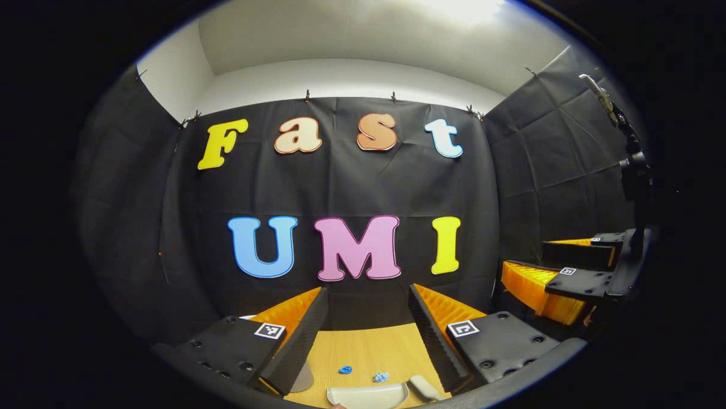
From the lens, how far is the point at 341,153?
766mm

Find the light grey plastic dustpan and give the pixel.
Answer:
[367, 396]

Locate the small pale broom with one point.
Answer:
[424, 387]

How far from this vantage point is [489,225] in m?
0.82

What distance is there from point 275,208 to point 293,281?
0.33m

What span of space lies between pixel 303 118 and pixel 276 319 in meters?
0.88

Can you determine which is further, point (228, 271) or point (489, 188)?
point (489, 188)

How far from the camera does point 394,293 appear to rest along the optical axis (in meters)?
0.72

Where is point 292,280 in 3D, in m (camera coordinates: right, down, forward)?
(-0.280, 0.340, 0.674)

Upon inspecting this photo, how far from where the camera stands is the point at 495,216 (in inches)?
33.06

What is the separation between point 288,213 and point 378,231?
35.9 centimetres

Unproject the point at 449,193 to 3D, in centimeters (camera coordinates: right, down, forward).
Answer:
(39.9, -5.9, 83.0)

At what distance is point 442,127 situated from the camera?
2.892 feet

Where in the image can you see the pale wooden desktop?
[365, 348]

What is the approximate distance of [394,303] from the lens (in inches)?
27.94

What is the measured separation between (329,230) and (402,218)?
0.29 meters

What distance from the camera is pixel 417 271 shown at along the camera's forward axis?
743 mm

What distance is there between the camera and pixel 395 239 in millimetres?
751
